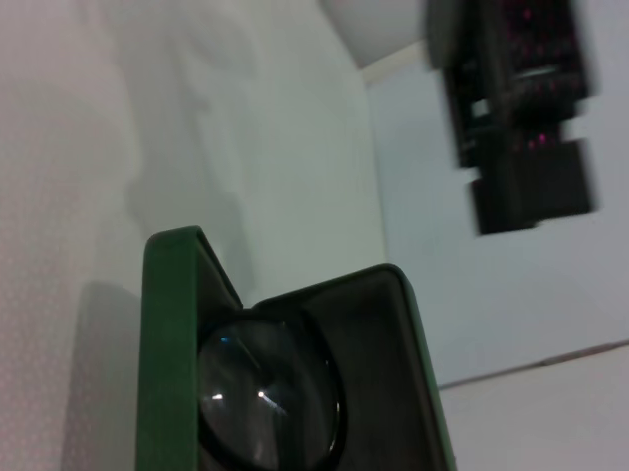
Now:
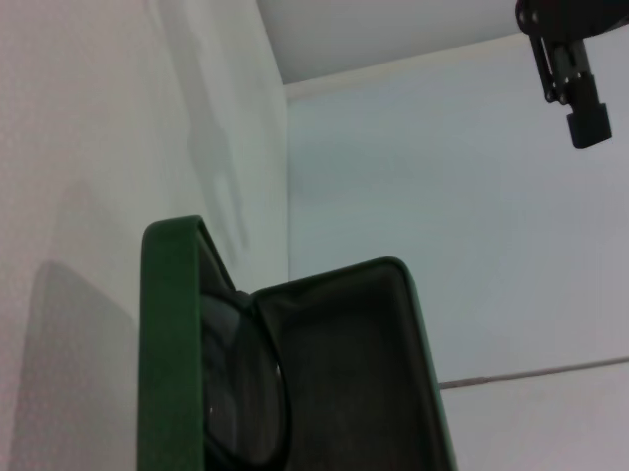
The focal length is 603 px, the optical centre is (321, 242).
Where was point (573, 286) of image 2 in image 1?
out of view
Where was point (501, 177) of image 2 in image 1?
[604, 128]
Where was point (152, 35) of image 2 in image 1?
[177, 69]
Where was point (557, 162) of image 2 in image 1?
out of view
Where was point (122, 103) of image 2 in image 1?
[144, 144]
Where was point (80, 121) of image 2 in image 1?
[93, 173]
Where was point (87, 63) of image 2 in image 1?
[96, 115]
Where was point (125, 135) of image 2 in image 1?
[151, 174]
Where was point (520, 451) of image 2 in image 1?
out of view
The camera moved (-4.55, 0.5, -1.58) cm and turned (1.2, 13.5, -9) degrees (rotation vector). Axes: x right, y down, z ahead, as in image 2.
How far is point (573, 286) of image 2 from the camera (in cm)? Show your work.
Match in image 1: out of view, so can't triangulate
Estimated depth ≈ 47.1 cm
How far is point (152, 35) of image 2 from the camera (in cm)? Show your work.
Match in image 1: (177, 69)
Lens distortion: small
Corrected for the turn = (177, 69) rotated by (-1.2, -13.5, 9) degrees = (48, 35)
Shift in x = 48 - 152 = -104 px
Pixels from centre = 48 - 321 = -273 px
Depth = (focal length · move right - pixels from centre · move ahead) / shift = (603 · (-4.55) - (-273) · (-1.58)) / (-104) = (-2743.65 - 431.34) / (-104) = -3174.99 / (-104) = 30.5 cm
